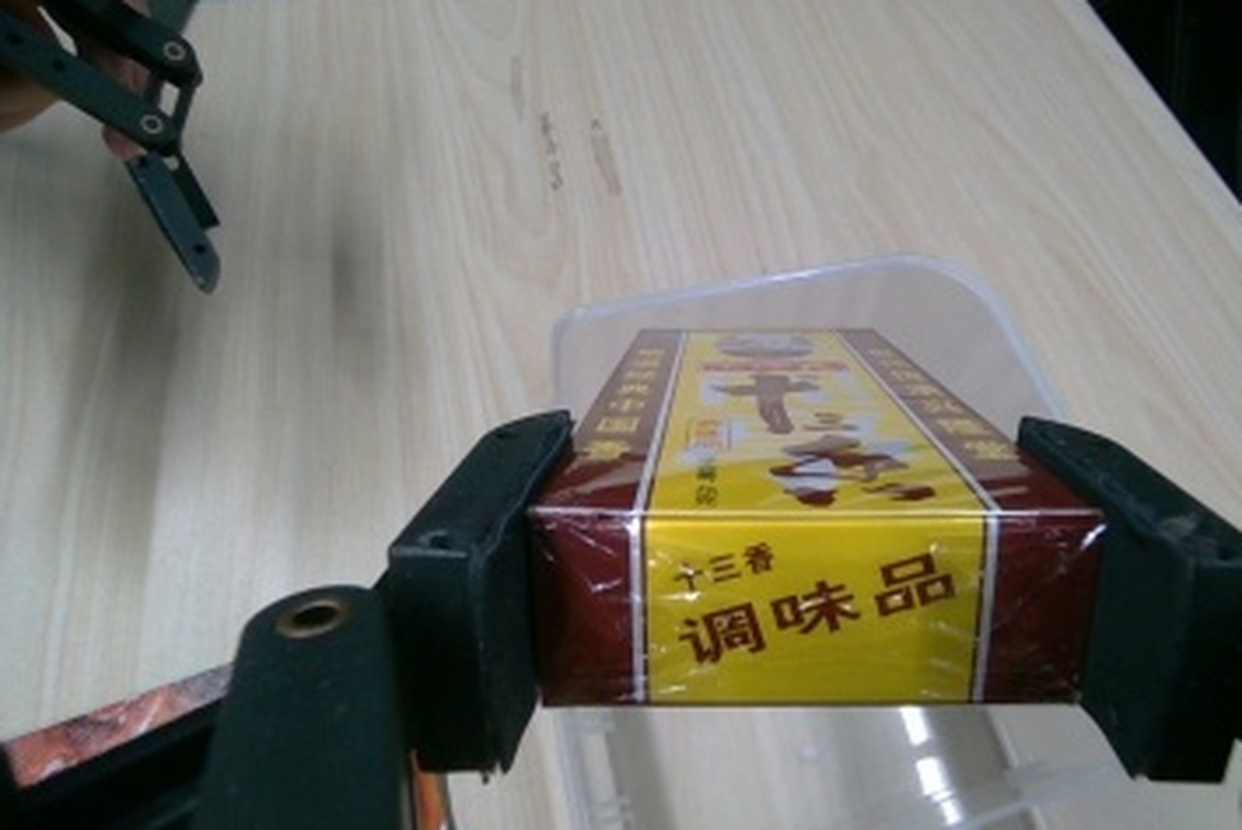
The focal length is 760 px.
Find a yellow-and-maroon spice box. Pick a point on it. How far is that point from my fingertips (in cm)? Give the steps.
Where the fingertips would meet: pixel (776, 469), depth: about 11.2 cm
Yellow-and-maroon spice box: pixel (813, 544), depth: about 7.6 cm
Forward = object depth - fingertip depth = 7.6 - 11.2 = -3.6 cm
Right of the fingertips: about 0.1 cm
Down from the fingertips: about 0.5 cm
Distance = sqrt(forward^2 + right^2 + down^2) = sqrt((-3.6)^2 + 0.1^2 + 0.5^2) = 3.6 cm
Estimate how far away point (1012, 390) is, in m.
0.219
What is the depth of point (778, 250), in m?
0.343
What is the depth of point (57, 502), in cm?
25.5
